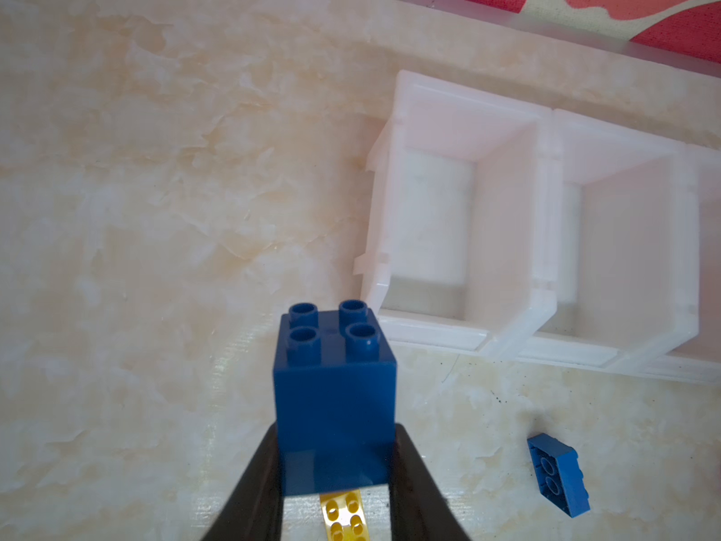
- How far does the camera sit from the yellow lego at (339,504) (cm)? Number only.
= 23.6
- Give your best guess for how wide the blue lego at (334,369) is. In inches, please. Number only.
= 1.2
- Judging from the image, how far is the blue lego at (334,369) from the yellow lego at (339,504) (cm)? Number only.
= 22.0
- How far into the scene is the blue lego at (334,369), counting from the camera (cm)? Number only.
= 7.5
